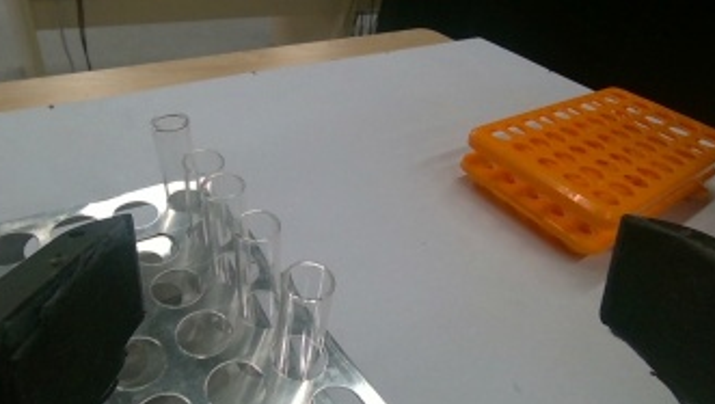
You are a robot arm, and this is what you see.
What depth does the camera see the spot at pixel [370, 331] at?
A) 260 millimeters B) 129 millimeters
A

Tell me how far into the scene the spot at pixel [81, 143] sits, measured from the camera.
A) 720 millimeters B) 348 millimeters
B

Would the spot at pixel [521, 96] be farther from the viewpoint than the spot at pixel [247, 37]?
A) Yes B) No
B

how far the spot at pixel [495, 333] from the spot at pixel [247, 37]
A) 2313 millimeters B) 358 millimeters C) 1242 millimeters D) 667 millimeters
A

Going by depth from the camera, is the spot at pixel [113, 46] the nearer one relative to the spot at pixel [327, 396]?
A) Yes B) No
B

